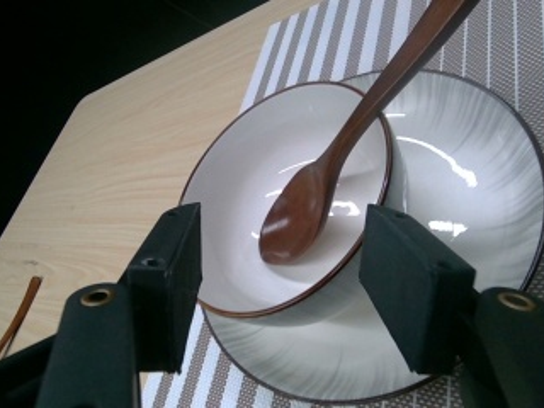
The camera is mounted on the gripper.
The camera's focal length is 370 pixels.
Estimate how far from the lens the brown wooden spoon at (311, 192) is. No need to be exact. Tell me briefly. Close to 17 centimetres.
Is the point at (164, 379) at a shallower depth than the plate at (481, 170)? No.
What's the 3D distance the bowl at (243, 170) to the point at (247, 257)? No need to be exact. Tell me briefly. Just about 5 centimetres.
